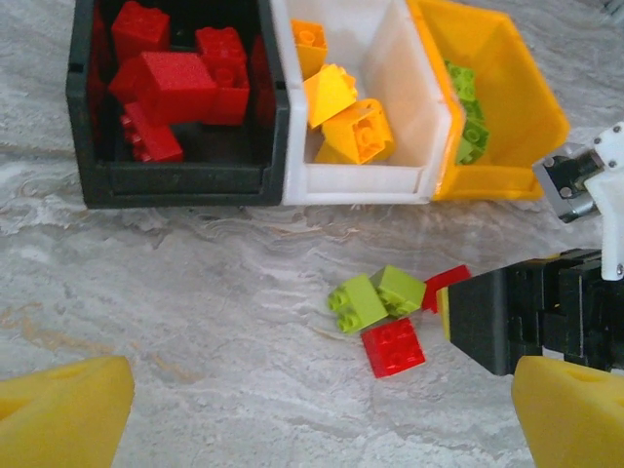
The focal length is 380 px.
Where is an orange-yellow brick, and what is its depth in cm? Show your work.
Pixel: (330, 90)
Edge pixels: (314, 75), (339, 113)
Apparent size = √((339 − 314)² + (113 − 75)²) = 45 px
Real size ≈ 3.2 cm
Distance from the camera = focal length × real size / apparent size = 380 × 3.2 / 45 = 27.0 cm
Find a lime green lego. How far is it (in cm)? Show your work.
Pixel: (358, 307)
Edge pixels: (344, 283), (366, 326)
Apparent size = √((366 − 344)² + (326 − 283)²) = 48 px
Real size ≈ 3.0 cm
Distance from the camera = focal length × real size / apparent size = 380 × 3.0 / 48 = 23.8 cm
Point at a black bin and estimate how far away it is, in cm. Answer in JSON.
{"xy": [232, 166], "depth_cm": 24.5}
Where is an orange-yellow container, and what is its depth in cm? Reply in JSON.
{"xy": [480, 39], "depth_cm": 38.0}
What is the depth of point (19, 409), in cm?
6.7
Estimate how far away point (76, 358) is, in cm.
21.4
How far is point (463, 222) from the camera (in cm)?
34.3
